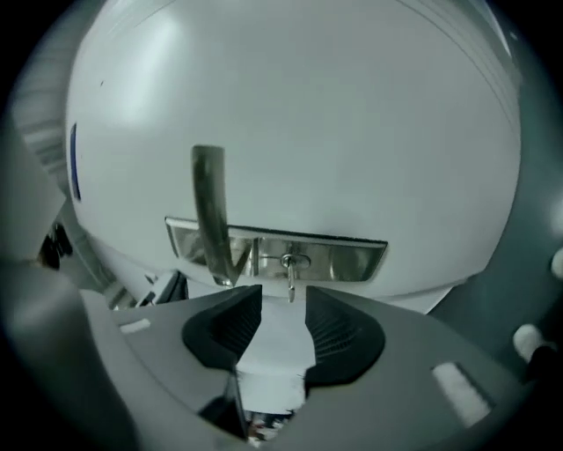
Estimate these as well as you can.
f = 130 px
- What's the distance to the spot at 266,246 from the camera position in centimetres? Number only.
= 17.3
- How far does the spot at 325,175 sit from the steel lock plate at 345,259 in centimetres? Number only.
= 12.3
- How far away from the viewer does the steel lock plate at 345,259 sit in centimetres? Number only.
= 18.0
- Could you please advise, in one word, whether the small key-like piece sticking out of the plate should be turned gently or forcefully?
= Gently
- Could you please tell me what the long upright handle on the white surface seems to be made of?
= Shiny, silvery metal
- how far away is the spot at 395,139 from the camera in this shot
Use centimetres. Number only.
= 11.5
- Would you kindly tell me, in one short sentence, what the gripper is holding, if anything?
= The gripper's jaws are open and don't appear to be holding anything.
